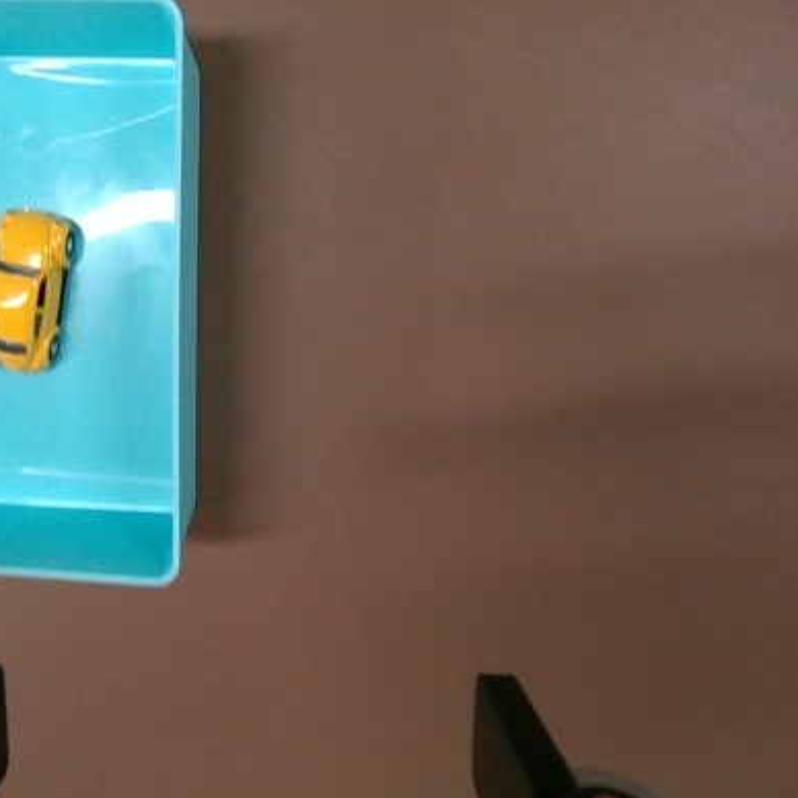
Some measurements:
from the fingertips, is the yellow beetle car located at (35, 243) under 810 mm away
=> yes
